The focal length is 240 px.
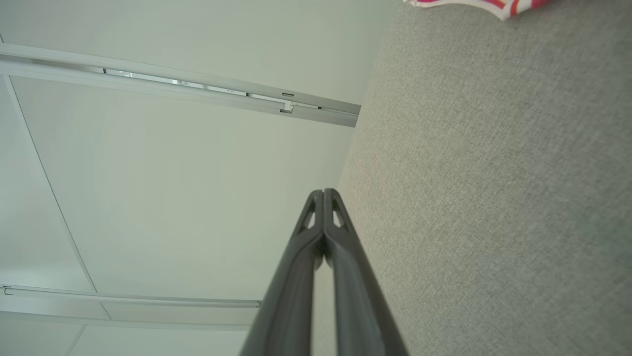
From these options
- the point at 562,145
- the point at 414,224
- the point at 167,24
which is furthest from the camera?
the point at 167,24

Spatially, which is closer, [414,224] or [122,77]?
[414,224]

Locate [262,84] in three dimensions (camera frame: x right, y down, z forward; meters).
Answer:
(-0.154, -0.271, 0.715)

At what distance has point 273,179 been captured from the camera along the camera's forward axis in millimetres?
855

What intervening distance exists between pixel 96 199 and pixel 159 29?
58.0cm

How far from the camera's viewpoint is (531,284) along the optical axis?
0.416 feet

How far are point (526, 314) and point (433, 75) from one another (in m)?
0.194

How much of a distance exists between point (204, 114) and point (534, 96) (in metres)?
0.754

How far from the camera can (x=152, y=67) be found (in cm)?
65.2

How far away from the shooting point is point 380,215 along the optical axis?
286 mm

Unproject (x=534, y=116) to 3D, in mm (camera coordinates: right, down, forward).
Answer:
(124, -34, 133)

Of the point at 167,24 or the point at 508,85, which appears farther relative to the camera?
the point at 167,24

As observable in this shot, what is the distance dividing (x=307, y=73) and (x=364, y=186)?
0.487 metres

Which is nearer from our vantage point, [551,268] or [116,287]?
[551,268]

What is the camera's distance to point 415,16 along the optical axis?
0.272m

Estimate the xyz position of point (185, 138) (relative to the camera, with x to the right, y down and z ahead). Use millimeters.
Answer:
(-397, -118, 742)

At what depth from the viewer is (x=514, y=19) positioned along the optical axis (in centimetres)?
14.8

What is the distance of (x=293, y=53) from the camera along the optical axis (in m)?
0.677

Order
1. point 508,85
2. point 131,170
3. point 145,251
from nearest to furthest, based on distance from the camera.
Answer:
point 508,85 < point 131,170 < point 145,251

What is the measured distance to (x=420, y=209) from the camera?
217mm

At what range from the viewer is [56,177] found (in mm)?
728

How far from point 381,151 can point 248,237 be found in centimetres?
78.8

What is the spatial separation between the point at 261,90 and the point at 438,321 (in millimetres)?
696
